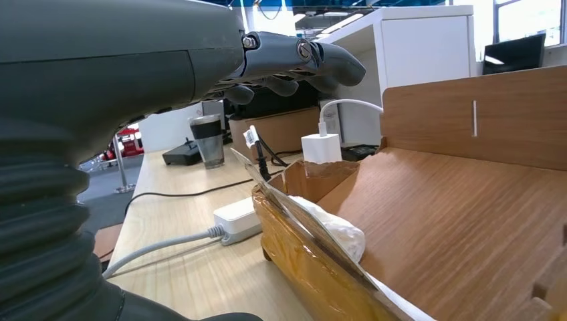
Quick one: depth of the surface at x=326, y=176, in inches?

Roughly 10.4 inches.

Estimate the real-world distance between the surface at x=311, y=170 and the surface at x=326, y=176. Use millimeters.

Approximately 16 millimeters.

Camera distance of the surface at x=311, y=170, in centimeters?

It's 26.2 centimeters away.

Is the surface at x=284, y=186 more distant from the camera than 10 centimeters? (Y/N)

Y.

